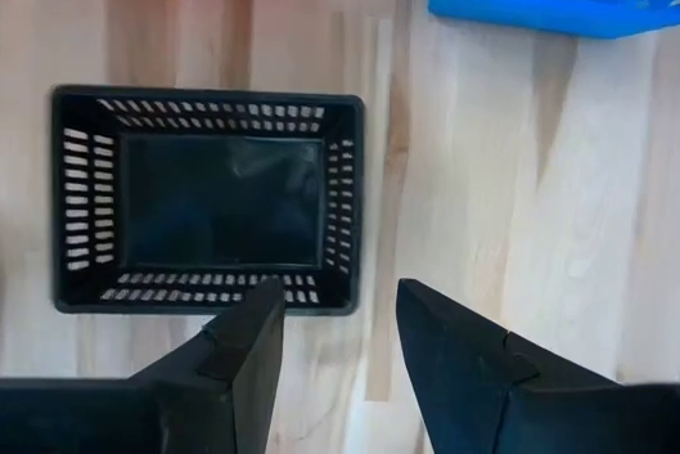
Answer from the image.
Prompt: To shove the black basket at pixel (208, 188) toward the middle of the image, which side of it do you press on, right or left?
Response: left

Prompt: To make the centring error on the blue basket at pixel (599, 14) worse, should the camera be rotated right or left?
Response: left

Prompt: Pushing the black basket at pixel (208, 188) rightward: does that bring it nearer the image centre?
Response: yes

